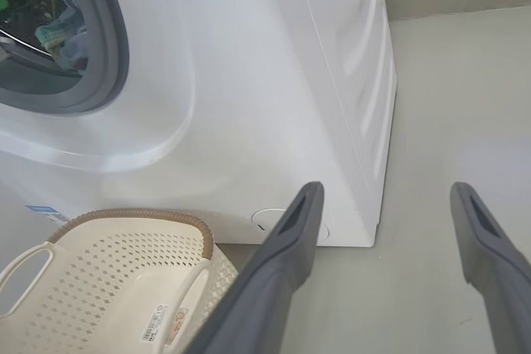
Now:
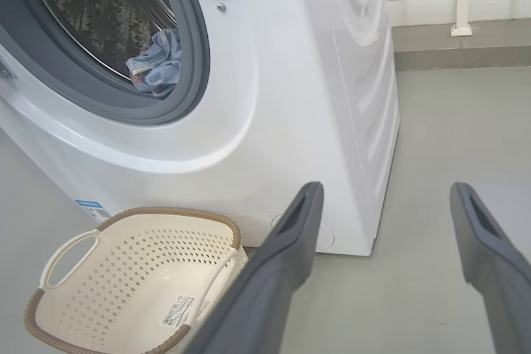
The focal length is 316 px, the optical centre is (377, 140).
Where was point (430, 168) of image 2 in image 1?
[436, 133]
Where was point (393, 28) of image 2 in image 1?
out of view
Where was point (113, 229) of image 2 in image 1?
[68, 239]
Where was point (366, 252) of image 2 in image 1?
[368, 243]
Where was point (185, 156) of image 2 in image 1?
[130, 149]
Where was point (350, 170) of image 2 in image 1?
[339, 152]
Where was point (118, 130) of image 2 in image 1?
[42, 122]
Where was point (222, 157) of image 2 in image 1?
[172, 147]
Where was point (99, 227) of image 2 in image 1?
[51, 239]
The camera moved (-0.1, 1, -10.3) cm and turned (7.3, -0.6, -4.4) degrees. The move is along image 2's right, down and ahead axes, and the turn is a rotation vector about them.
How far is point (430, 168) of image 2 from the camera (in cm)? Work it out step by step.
In image 1: (436, 133)
Lens distortion: small
With the camera's turn undone = (436, 133) rotated by (-7.3, 0.6, 4.4) degrees = (439, 178)
Shift in y = 178 - 168 = 10 px
Pixels from centre = 178 - 140 = 38 px
Depth = (focal length * move down - pixels from centre * move ahead) / shift = (316 * 1 - 38 * (-10.3)) / 10 = (316 - (-391.4)) / 10 = 707.4 / 10 = 70.7 cm
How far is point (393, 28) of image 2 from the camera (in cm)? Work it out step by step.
In image 1: out of view, so can't triangulate
Depth by eye ~ 113.9 cm
